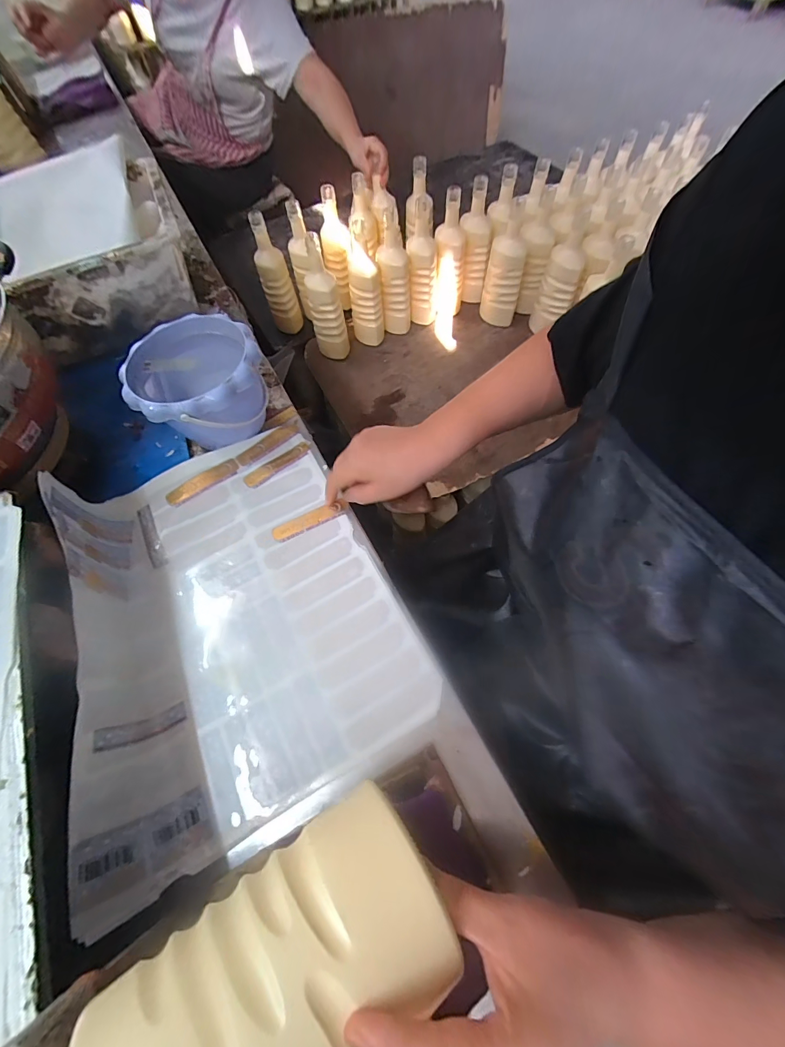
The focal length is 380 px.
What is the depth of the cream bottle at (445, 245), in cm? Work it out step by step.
Edge pixels: (453, 186), (452, 314)
Real span ≈ 33.0 cm
Apparent span = √((453 - 452)² + (314 - 186)²) = 128 px
Distance from the camera = focal length × real span / apparent span = 380 × 33.0 / 128 = 98.0 cm
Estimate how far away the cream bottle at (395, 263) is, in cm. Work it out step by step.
Edge pixels: (387, 208), (399, 335)
Real span ≈ 31.6 cm
Apparent span = √((399 - 387)² + (335 - 208)²) = 128 px
Distance from the camera = focal length × real span / apparent span = 380 × 31.6 / 128 = 93.8 cm
